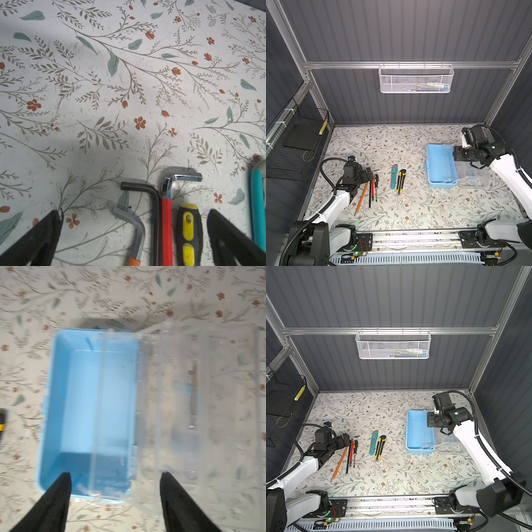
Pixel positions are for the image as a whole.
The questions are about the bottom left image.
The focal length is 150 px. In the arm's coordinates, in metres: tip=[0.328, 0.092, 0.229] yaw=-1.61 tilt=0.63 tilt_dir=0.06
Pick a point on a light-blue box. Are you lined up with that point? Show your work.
Light-blue box: at (88, 408)
Spot straight below the gripper: (121, 439)
Offset right in the picture ~ -0.071 m
Offset up in the picture ~ 0.060 m
Picture right, in the arm's axes = (cos(yaw), sin(yaw)) = (cos(-1.61), sin(-1.61)) = (-0.039, -0.999)
Picture up, in the arm's axes = (-sin(yaw), cos(yaw)) = (0.999, -0.039)
Move = offset right * picture right + offset up * picture up = -0.071 * (-0.039, -0.999) + 0.060 * (0.999, -0.039) = (0.063, 0.069) m
New position = tip + move = (0.328, 0.092) + (0.063, 0.069) = (0.391, 0.161) m
Length of the move = sqrt(0.063**2 + 0.069**2) = 0.093 m
Lined up (within 0.02 m)? 0.093 >= 0.02, so no
